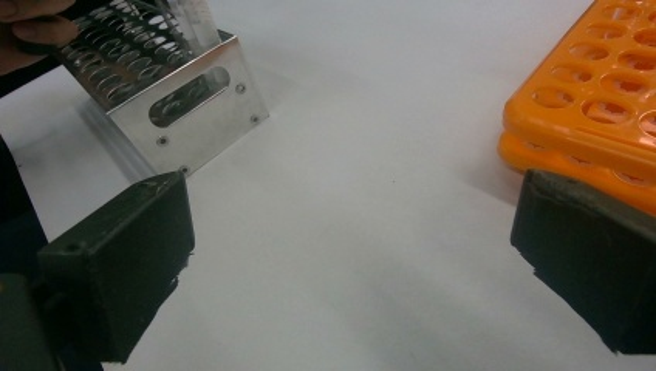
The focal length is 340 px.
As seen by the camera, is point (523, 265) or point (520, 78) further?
point (520, 78)

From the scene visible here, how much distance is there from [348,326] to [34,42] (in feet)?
1.070

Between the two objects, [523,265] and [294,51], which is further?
[294,51]

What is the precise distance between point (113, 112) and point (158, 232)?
17.5 cm

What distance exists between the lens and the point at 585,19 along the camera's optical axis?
0.199m

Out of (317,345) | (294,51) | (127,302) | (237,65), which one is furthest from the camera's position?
(294,51)

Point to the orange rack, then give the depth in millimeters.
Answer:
[594, 116], 153 millimeters

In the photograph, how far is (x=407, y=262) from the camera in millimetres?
178

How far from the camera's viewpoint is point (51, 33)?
272 millimetres

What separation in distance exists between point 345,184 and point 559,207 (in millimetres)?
158

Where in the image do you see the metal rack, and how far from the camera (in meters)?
(186, 85), 0.242 meters

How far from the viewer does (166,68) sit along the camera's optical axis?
0.744 ft

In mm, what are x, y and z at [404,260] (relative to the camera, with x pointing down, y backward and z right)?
(40, -179, 41)

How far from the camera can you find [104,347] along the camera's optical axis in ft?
0.202

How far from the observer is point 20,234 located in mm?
318

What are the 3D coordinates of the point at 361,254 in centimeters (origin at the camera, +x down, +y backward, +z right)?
(3.9, -18.8, 1.9)

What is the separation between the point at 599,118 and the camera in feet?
0.499

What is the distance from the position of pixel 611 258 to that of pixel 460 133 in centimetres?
17.8

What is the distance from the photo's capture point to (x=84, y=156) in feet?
1.047
